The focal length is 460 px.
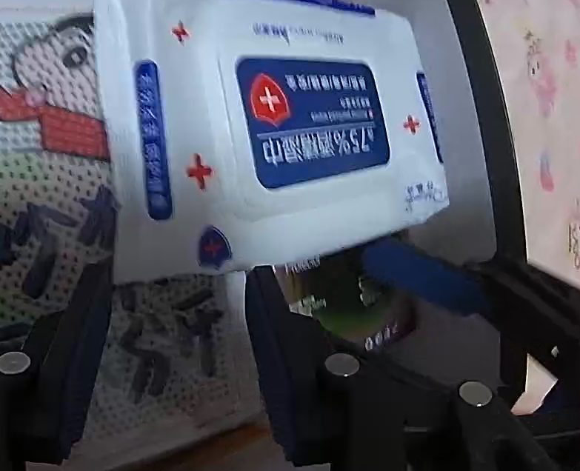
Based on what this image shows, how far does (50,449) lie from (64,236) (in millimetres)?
79

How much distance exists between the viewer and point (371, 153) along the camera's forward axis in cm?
17.5

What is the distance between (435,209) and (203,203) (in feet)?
0.393

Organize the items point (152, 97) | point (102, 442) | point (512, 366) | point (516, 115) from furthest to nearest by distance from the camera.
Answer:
1. point (516, 115)
2. point (512, 366)
3. point (102, 442)
4. point (152, 97)

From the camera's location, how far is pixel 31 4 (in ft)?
0.397

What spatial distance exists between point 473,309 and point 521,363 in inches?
2.58

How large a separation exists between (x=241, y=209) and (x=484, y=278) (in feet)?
0.324

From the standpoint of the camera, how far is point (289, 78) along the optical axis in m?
0.144

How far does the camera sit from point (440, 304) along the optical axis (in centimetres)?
17.8

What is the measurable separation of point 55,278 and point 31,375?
59 mm

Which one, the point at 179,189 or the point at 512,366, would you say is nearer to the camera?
the point at 179,189

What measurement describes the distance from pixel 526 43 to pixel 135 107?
16.01 inches

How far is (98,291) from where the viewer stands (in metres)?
0.094

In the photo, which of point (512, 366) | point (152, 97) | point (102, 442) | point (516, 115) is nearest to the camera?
point (152, 97)

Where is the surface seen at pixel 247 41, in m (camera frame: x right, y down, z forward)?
(-0.012, -0.060, 0.133)

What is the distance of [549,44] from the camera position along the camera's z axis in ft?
1.335

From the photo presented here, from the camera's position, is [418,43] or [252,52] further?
[418,43]

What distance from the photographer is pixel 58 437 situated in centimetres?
6.0

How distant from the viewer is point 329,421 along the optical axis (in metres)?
0.072

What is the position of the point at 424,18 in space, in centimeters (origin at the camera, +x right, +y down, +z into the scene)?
(7.5, -10.7, 21.1)

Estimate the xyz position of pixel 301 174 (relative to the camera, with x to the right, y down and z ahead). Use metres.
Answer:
(0.004, -0.020, 0.150)

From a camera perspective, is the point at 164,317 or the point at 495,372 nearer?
the point at 164,317

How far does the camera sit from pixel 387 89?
187mm
